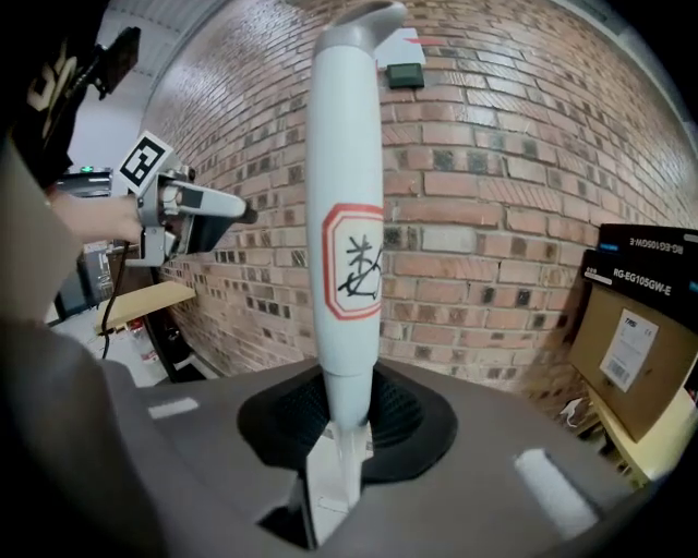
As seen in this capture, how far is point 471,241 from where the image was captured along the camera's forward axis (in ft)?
1.005

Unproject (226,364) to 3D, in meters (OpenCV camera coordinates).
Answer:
(-0.811, 0.570, 0.859)

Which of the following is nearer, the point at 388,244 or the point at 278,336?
the point at 388,244

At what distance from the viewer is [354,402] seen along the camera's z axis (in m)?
0.080

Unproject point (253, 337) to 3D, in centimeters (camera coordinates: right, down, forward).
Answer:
(-42.2, 26.1, 64.0)

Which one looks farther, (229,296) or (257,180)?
(229,296)

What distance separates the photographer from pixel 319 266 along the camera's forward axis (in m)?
0.061

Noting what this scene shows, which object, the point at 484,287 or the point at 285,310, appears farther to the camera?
the point at 285,310

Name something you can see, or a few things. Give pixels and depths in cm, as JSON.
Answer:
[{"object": "white handle", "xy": [347, 217], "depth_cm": 5.4}]

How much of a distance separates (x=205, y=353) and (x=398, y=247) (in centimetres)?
153.8

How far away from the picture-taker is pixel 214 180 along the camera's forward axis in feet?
1.688

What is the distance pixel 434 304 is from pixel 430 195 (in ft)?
0.813

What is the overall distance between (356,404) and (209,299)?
976 millimetres

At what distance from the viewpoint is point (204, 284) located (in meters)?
0.701

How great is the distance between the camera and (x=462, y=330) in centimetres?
35.5

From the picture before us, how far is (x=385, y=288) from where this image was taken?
1.303ft

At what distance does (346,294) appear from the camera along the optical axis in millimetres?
62

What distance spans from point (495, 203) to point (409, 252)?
223mm
